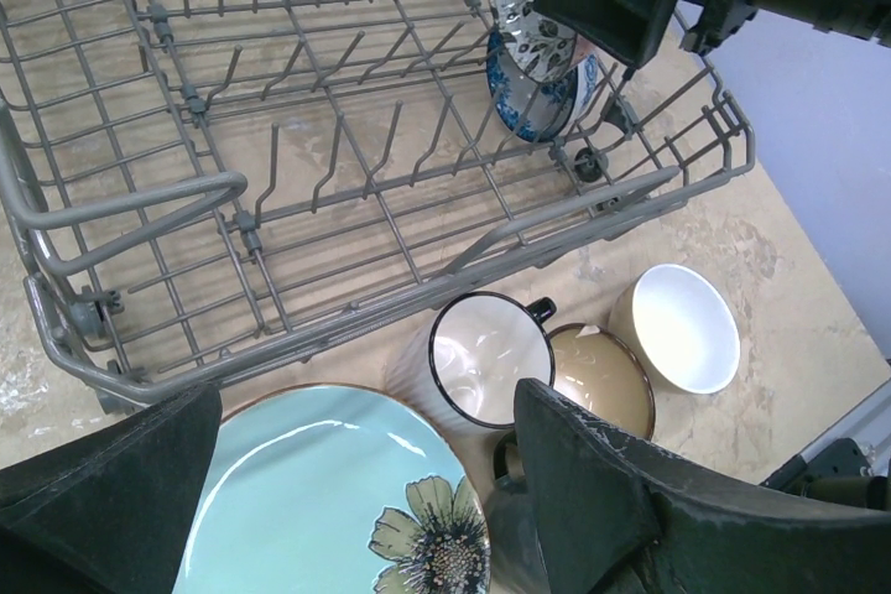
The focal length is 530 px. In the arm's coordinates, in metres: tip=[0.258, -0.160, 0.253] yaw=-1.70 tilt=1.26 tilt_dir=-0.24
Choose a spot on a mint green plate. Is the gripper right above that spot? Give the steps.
Mint green plate: pixel (338, 512)
Where the gripper would land: (279, 465)
Error right in the picture: about 0.038 m
Error up in the picture: about -0.026 m
Picture right, in the arm's axes = (cos(yaw), sin(yaw)) = (cos(-1.70), sin(-1.70)) = (-0.129, -0.992)
Picture up, in the arm's axes = (-sin(yaw), cos(yaw)) = (0.992, -0.129)
Move = error right * picture right + error up * picture up = 0.038 * (-0.129, -0.992) + (-0.026) * (0.992, -0.129) = (-0.031, -0.034) m
New position = tip + move = (0.258, -0.160) + (-0.031, -0.034) = (0.227, -0.194) m
Length of the move = sqrt((-0.031)^2 + (-0.034)^2) = 0.046 m
Lined up (within 0.02 m)? 0.046 >= 0.02, so no
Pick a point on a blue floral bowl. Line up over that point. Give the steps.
Blue floral bowl: pixel (559, 99)
Where the gripper would land: (279, 465)
Error right in the picture: about 0.206 m
Error up in the picture: about 0.302 m
Picture right, in the arm's axes = (cos(yaw), sin(yaw)) = (cos(-1.70), sin(-1.70)) = (-0.129, -0.992)
Picture up, in the arm's axes = (-sin(yaw), cos(yaw)) = (0.992, -0.129)
Move = error right * picture right + error up * picture up = 0.206 * (-0.129, -0.992) + 0.302 * (0.992, -0.129) = (0.273, -0.243) m
New position = tip + move = (0.258, -0.160) + (0.273, -0.243) = (0.531, -0.403) m
Length of the move = sqrt(0.273^2 + (-0.243)^2) = 0.365 m
Lined up already (within 0.02 m)? 0.365 >= 0.02, so no
